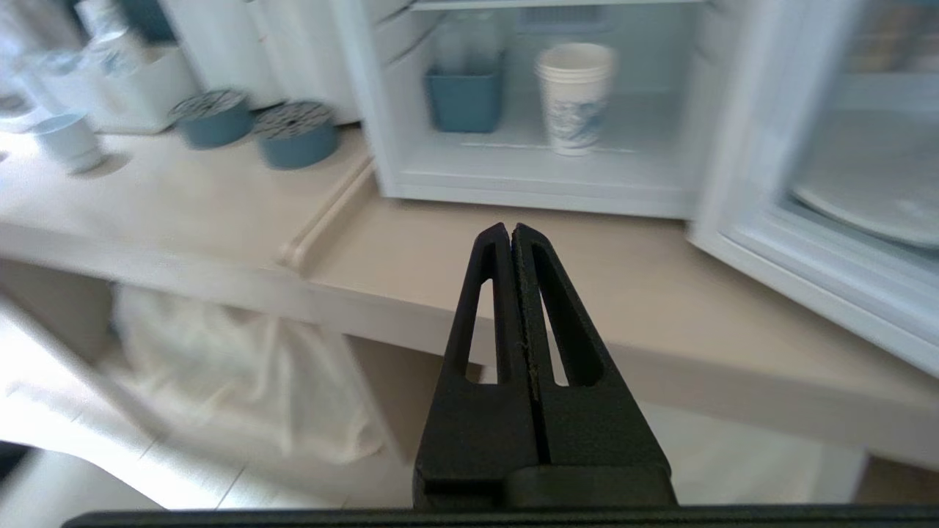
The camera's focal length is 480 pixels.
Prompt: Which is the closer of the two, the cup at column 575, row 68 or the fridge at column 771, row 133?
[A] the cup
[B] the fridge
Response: [B]

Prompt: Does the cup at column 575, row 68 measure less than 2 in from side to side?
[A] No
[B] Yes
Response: [A]

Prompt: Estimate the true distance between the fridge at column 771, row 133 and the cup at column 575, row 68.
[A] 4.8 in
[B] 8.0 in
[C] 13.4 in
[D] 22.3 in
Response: [B]

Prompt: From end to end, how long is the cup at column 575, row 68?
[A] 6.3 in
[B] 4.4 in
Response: [B]

